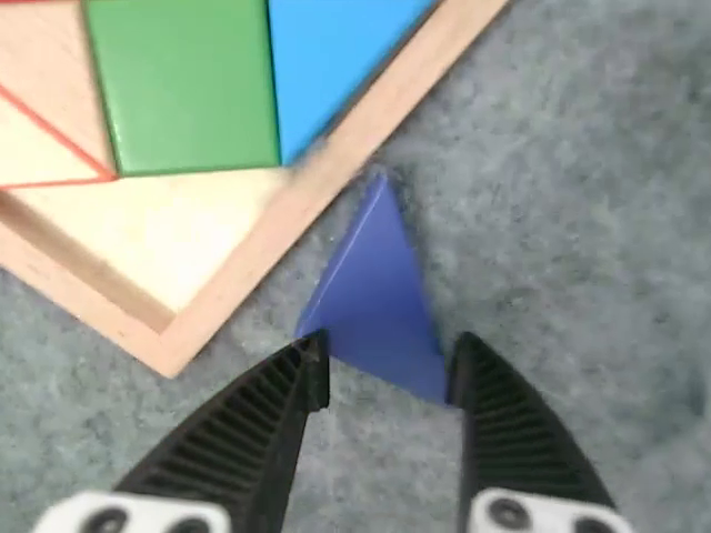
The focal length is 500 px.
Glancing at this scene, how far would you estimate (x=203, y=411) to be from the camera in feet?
0.310

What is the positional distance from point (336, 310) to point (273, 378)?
0.023m

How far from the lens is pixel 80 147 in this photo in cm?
10.8

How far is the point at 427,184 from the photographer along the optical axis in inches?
4.88

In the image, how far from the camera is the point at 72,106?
10.5 cm

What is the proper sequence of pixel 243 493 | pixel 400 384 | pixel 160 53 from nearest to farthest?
pixel 243 493
pixel 160 53
pixel 400 384

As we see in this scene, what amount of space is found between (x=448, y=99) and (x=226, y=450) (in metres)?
0.089

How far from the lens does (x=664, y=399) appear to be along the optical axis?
0.144m

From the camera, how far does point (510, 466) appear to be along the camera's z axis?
0.274 ft

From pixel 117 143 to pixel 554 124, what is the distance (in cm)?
9.9

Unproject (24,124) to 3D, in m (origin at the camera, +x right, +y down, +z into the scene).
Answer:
(-0.068, -0.029, 0.106)

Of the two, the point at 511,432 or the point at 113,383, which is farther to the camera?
the point at 113,383

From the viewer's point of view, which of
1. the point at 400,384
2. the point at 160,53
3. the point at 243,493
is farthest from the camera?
the point at 400,384

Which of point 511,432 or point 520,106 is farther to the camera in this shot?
point 520,106

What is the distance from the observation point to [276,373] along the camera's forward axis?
0.108m

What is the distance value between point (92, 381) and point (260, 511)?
0.080 meters

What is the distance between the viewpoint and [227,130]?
10.7cm

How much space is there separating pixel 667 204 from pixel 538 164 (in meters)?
0.035

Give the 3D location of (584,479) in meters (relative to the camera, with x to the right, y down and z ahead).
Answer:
(0.037, 0.035, 0.080)

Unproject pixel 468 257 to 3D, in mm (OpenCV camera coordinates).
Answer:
(30, -1, 130)

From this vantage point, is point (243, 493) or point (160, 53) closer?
point (243, 493)

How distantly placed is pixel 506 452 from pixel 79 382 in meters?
0.112

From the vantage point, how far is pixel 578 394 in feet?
0.467
